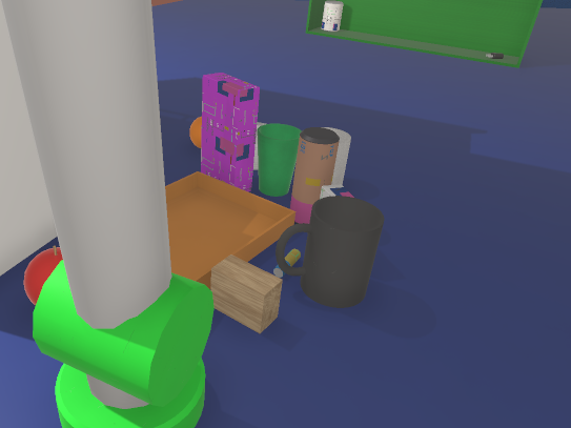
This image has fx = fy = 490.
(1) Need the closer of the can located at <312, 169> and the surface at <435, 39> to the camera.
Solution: The can located at <312, 169>
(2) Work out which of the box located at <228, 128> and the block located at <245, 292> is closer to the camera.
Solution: The block
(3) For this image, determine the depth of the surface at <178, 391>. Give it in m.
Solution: 0.375 meters
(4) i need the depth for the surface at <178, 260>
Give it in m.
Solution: 0.600 meters
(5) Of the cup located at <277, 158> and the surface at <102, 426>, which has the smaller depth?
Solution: The surface at <102, 426>
